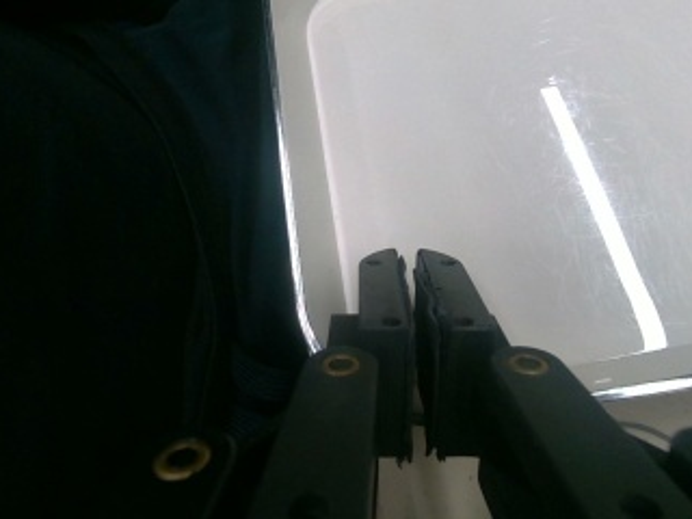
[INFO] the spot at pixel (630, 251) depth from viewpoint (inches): 5.2
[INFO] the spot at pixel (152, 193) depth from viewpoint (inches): 7.8
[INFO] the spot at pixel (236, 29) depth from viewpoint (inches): 9.1
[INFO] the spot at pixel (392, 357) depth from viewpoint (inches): 3.0
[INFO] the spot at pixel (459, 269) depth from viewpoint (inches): 3.8
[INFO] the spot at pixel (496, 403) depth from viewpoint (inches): 2.6
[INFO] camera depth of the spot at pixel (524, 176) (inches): 5.8
